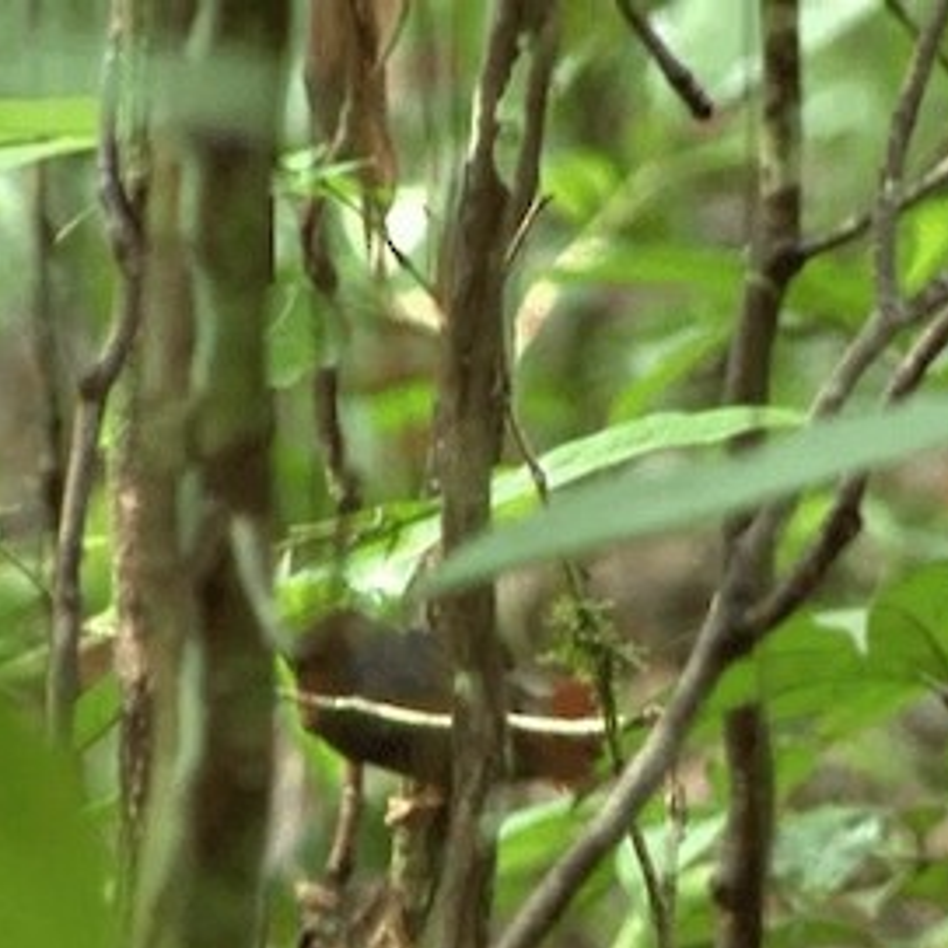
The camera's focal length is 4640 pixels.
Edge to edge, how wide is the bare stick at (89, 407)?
approx. 0.01 m
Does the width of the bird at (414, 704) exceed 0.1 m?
no
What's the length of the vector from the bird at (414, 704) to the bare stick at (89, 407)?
approx. 0.26 m
